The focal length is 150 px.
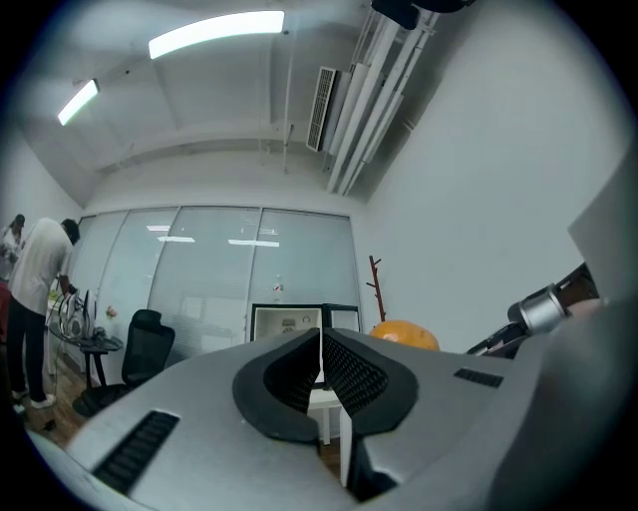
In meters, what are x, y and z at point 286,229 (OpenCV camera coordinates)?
(-0.368, -0.283, 1.595)

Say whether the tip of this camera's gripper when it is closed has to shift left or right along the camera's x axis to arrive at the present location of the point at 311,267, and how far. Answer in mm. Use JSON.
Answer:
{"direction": "left", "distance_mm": 97}

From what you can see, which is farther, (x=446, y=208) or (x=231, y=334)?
(x=231, y=334)

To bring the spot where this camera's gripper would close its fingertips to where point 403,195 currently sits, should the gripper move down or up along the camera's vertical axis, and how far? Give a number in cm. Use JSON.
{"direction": "up", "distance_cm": 61.5}

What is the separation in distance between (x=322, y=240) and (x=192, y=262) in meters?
1.37

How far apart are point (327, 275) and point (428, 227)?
984 mm

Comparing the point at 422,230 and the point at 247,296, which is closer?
the point at 422,230

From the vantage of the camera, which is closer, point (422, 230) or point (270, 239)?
point (422, 230)

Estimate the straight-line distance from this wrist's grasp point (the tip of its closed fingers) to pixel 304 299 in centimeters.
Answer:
128.8

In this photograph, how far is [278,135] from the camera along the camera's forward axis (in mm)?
1645

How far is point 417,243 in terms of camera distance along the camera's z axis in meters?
1.10

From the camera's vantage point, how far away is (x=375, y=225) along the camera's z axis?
1740 mm

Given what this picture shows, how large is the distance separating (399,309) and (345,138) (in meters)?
1.75

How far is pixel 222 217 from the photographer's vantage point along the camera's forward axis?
58.81 inches

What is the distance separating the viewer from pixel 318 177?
200.7cm

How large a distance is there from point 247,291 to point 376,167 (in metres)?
2.05

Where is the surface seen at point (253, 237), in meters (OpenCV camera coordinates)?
(-0.691, -0.187, 1.475)

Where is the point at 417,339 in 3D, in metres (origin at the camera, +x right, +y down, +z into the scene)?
(0.103, 0.090, 0.132)

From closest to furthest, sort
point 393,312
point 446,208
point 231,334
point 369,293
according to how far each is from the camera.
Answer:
point 446,208, point 231,334, point 393,312, point 369,293

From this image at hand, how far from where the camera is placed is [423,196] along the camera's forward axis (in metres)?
1.02

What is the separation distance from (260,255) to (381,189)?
1.53 metres

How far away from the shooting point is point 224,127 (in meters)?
1.47

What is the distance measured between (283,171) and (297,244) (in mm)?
1158

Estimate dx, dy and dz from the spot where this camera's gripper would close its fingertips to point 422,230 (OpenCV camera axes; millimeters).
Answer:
(790, -250, 934)

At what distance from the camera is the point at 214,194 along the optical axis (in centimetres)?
157.3

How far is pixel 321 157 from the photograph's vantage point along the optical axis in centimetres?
220.7

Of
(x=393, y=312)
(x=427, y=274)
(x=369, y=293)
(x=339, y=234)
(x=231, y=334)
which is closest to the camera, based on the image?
(x=427, y=274)
